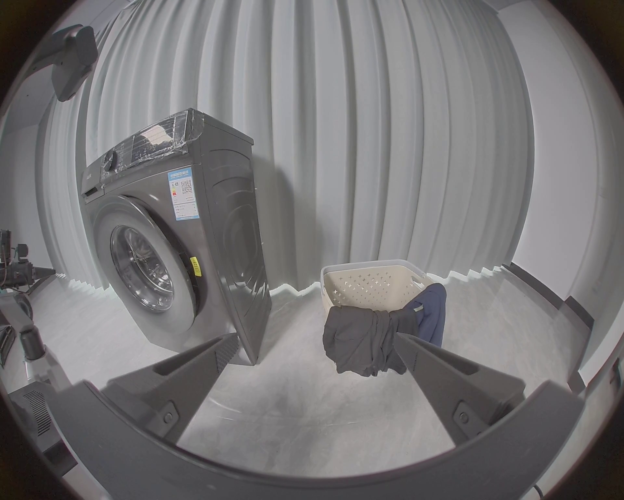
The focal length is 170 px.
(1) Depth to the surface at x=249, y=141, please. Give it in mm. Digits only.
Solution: 567
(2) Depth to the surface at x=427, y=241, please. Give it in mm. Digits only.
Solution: 942
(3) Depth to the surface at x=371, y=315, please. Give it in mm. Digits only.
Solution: 404
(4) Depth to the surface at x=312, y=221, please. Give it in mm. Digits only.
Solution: 938
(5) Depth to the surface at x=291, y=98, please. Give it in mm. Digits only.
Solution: 619
